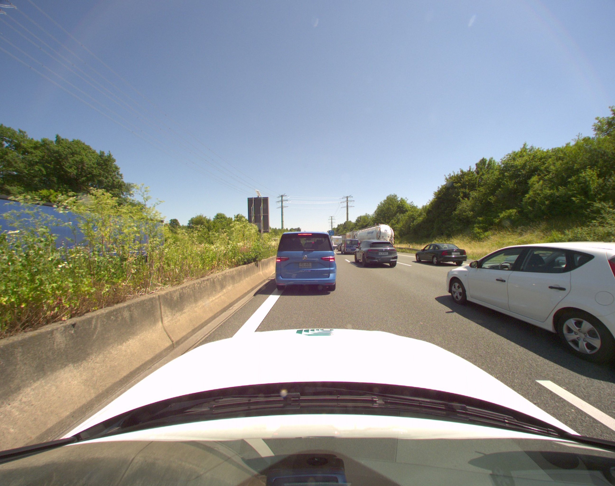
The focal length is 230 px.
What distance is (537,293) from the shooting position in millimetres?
3521

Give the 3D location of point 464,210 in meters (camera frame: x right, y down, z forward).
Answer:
(21.39, -4.30, 32.32)

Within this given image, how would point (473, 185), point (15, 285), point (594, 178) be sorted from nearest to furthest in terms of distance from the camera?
point (15, 285)
point (594, 178)
point (473, 185)

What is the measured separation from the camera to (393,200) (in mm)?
68778

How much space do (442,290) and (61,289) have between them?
319 inches

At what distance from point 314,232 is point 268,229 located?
7535 mm

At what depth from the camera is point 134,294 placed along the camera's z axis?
3.24 metres

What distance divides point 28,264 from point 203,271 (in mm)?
2864

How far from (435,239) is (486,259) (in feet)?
111

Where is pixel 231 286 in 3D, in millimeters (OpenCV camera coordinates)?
(-2174, 1190, 6204)

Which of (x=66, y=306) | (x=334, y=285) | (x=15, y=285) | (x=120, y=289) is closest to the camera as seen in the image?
(x=15, y=285)

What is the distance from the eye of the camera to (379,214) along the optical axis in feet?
246

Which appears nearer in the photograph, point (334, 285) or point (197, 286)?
point (197, 286)

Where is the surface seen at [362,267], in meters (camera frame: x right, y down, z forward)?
(3.02, 1.52, 13.67)

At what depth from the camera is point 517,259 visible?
4053 mm

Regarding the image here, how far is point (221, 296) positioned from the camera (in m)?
5.52

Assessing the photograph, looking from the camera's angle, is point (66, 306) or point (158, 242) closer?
point (66, 306)

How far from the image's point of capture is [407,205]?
2586 inches

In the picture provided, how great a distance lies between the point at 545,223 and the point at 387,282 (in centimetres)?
2260

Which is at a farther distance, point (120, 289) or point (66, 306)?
point (120, 289)

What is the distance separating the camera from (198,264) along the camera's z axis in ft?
16.9

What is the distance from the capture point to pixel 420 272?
11.3 meters

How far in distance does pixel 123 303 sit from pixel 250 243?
6400mm
